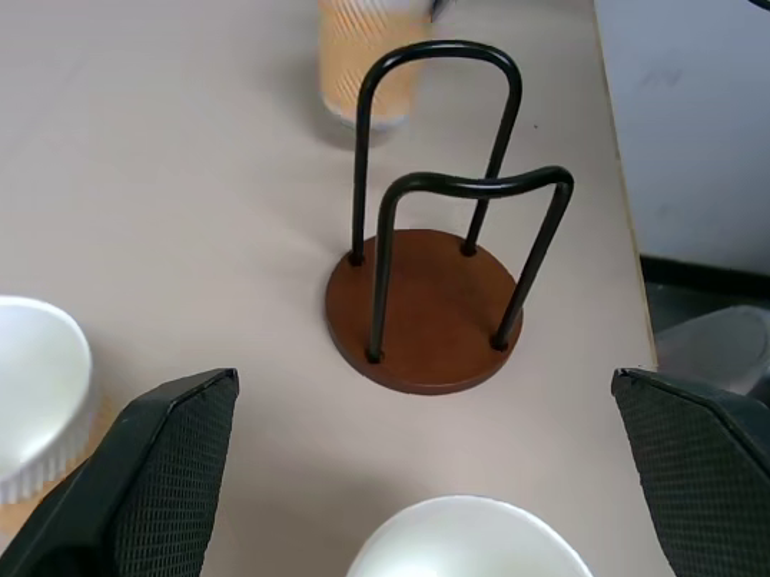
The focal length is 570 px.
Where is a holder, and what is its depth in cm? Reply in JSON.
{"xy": [447, 342], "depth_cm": 28.2}
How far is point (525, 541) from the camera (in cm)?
17.0
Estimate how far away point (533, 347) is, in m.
0.29
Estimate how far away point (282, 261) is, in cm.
31.5
